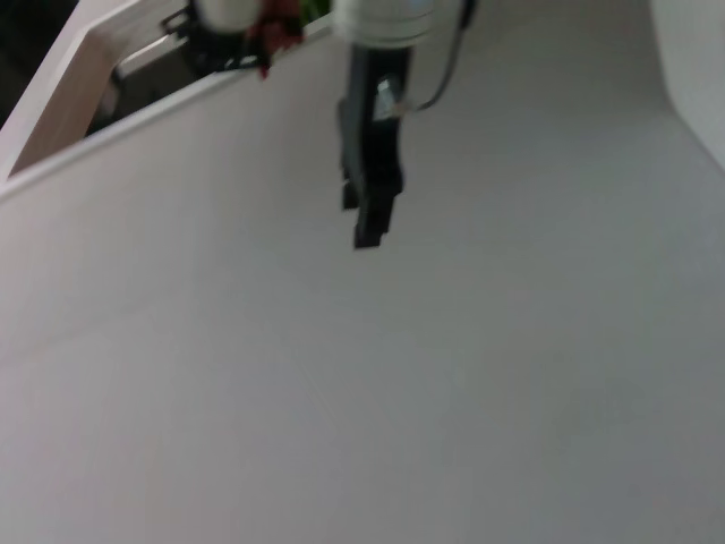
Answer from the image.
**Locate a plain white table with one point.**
(453, 397)

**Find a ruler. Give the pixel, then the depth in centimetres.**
No ruler in view, so I can't say.

